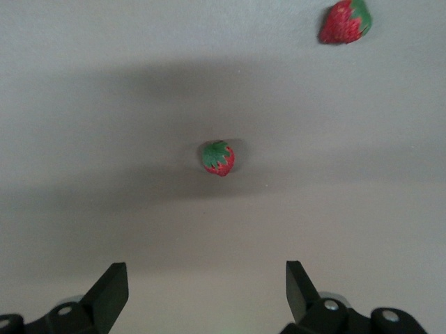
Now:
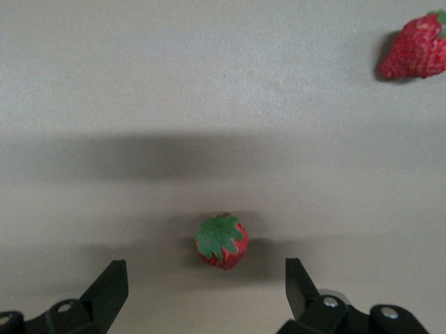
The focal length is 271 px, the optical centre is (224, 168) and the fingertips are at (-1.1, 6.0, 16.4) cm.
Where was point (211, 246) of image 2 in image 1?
[210, 161]
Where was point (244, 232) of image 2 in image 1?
[232, 152]
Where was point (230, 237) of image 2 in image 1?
[222, 155]
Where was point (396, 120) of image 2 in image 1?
[331, 71]
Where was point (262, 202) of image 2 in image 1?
[244, 132]
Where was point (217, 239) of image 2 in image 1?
[214, 156]
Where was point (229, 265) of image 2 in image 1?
[223, 173]
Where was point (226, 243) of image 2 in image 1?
[219, 158]
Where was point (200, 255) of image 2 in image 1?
[204, 166]
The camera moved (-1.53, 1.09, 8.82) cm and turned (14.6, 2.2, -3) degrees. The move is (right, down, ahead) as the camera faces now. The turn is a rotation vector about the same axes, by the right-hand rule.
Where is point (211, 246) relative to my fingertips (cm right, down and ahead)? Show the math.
Same point in image 1: (210, 161)
Lens distortion: small
Without the rotation = (210, 161) rotated by (-14.6, -2.2, 3) degrees = (198, 230)
Parallax in y = 230 - 246 = -16 px
Pixels from centre = 230 - 168 = 62 px
Depth = (focal length · move down - pixels from centre · move ahead) / parallax = (271 · 1.09 - 62 · 8.82) / (-16) = (295.39 - 546.84) / (-16) = -251.45 / (-16) = 15.7 cm
Right of the camera = (x - centre x) · depth / focal length = (211 - 224) · 15.7 / 271 = -0.8 cm
Down from the camera = (y - centre y) · depth / focal length = (246 - 168) · 15.7 / 271 = 4.5 cm
Offset = (right, down, depth) - fingertips = (-0.8, 4.5, 15.7) - (-1.1, 6.0, 16.4) = (0.3, -1.5, -0.7) cm
Between the fingers? maybe
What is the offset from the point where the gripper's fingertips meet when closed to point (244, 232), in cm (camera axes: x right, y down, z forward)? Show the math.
Same point in image 1: (232, 152)
Lens distortion: small
Without the rotation = (232, 152) rotated by (-14.6, -2.2, 3) degrees = (221, 222)
Parallax in x = 221 - 244 = -23 px
Pixels from centre = 221 - 224 = -3 px
Depth = (focal length · move right - pixels from centre · move ahead) / parallax = (271 · (-1.53) - (-3) · 8.82) / (-23) = (-414.63 - (-26.46)) / (-23) = -388.17 / (-23) = 16.9 cm
Right of the camera = (x - centre x) · depth / focal length = (244 - 224) · 16.9 / 271 = 1.2 cm
Down from the camera = (y - centre y) · depth / focal length = (232 - 168) · 16.9 / 271 = 4.0 cm
Offset = (right, down, depth) - fingertips = (1.2, 4.0, 16.9) - (-1.1, 6.0, 16.4) = (2.3, -2.0, 0.5) cm
Between the fingers? no
